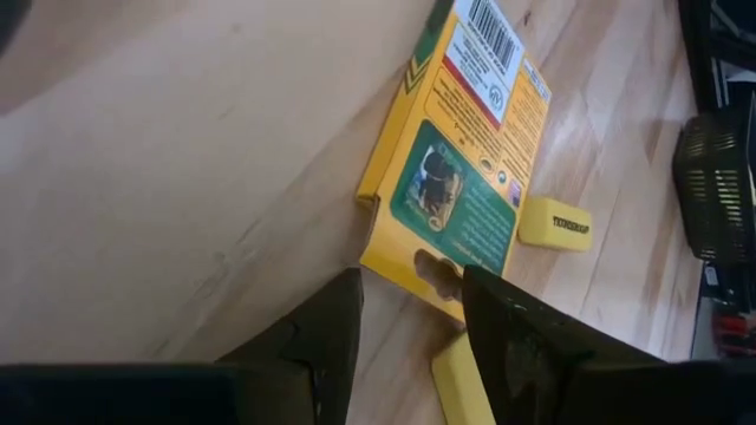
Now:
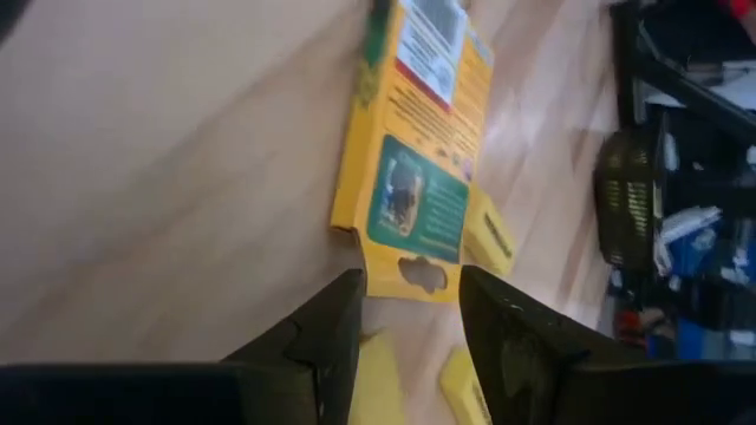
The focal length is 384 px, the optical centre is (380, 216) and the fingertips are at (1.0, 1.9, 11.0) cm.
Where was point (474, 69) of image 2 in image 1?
[528, 98]
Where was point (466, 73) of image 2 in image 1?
[519, 100]
